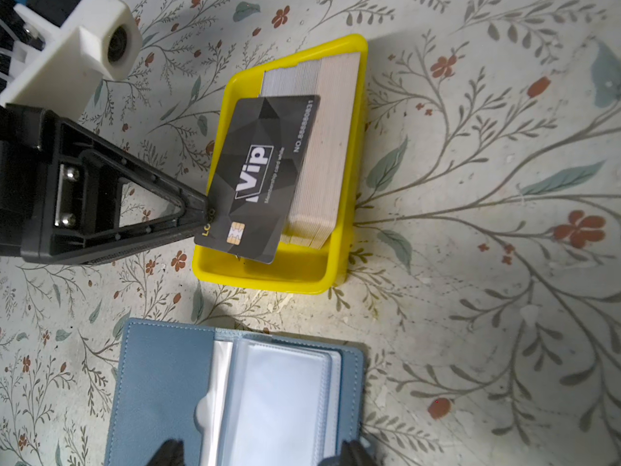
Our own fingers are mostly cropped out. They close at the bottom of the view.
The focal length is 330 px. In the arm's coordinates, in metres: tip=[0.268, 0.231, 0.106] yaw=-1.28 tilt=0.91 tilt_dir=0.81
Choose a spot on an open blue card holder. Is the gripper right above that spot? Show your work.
Open blue card holder: pixel (161, 390)
Where the gripper would land: (360, 426)
Offset right in the picture ≈ -0.110 m
Offset up in the picture ≈ 0.014 m
Picture right, in the arm's axes = (cos(yaw), sin(yaw)) = (cos(-1.28), sin(-1.28)) = (0.287, -0.958)
Picture up, in the arm's axes = (-sin(yaw), cos(yaw)) = (0.958, 0.287)
Move = offset right × picture right + offset up × picture up = -0.110 × (0.287, -0.958) + 0.014 × (0.958, 0.287) = (-0.018, 0.109) m
New position = tip + move = (0.268, 0.231) + (-0.018, 0.109) = (0.250, 0.340) m
Length of the move = √((-0.018)² + 0.109²) = 0.110 m
Lined up (within 0.02 m)? 0.110 ≥ 0.02, so no
